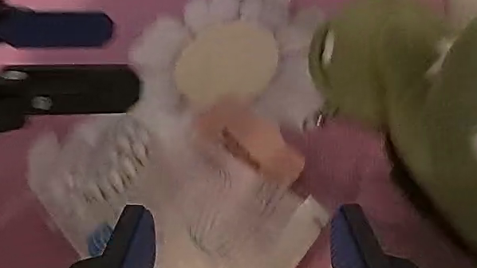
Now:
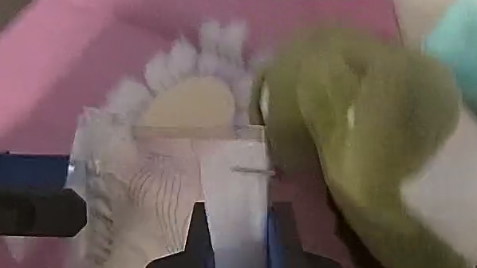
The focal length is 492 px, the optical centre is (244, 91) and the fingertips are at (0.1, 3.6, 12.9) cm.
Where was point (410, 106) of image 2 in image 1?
out of view
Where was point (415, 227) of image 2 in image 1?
out of view
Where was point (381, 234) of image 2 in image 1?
[443, 181]
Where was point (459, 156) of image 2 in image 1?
out of view
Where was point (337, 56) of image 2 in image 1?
[416, 16]
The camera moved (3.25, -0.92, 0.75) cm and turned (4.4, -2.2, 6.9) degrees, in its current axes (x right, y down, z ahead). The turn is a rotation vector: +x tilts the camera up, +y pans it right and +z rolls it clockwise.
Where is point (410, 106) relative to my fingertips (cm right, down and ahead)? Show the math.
In image 1: out of view, so can't triangulate
Depth ≈ 11.0 cm
Right of the camera ≈ 3.9 cm
Down from the camera ≈ 0.4 cm
Offset = (right, down, depth) - fingertips = (3.9, 0.4, 11.0) - (0.1, 3.6, 12.9) = (3.8, -3.2, -1.9) cm
Between the fingers? no
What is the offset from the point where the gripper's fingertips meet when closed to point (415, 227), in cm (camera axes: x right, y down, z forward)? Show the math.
In image 1: out of view, so can't triangulate
Depth ≈ 11.7 cm
Right of the camera ≈ 4.4 cm
Down from the camera ≈ 3.5 cm
Offset = (right, down, depth) - fingertips = (4.4, 3.5, 11.7) - (0.1, 3.6, 12.9) = (4.3, -0.1, -1.2) cm
Between the fingers? maybe
